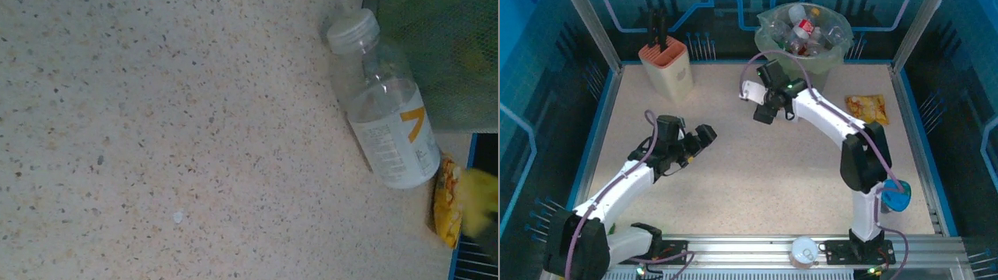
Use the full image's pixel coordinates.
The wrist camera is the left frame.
**Next: overall length of the bottle at (384, 112). Tell me briefly.**
In real life, the bottle at (384, 112) is about 7.2 inches long.

**How far is it from the bottle at (384, 112) over to the bin at (445, 51)? Tell me briefly.**
distance from the bottle at (384, 112) to the bin at (445, 51) is roughly 3.3 inches

